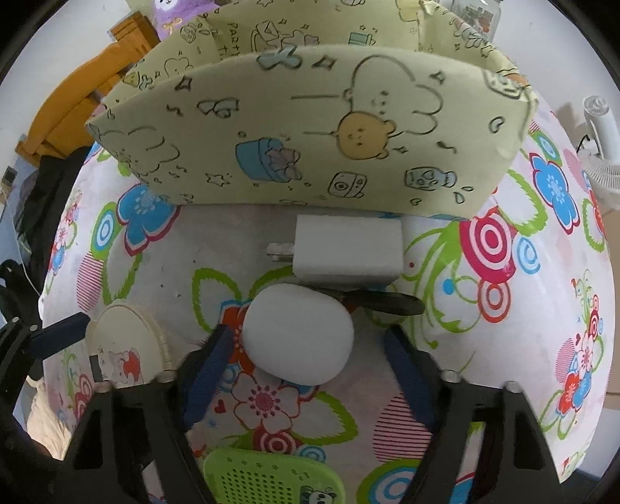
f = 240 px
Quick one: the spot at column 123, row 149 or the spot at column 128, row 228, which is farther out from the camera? The spot at column 128, row 228.
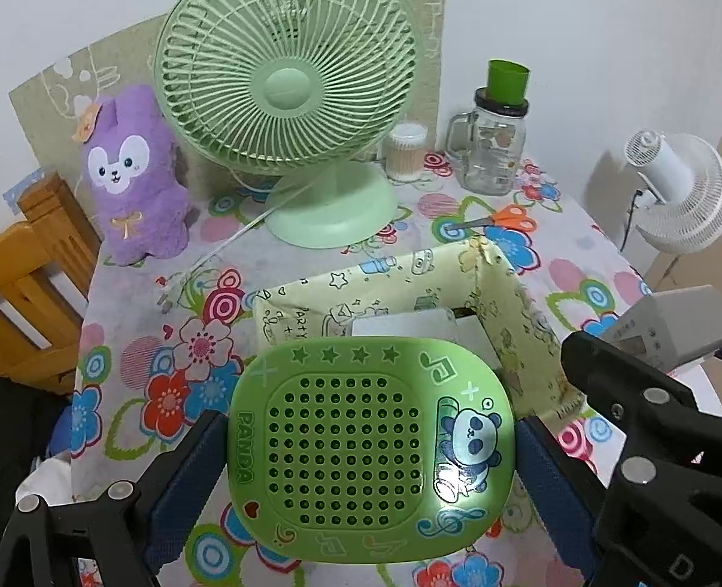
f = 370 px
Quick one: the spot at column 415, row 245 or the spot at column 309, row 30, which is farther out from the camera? The spot at column 415, row 245.
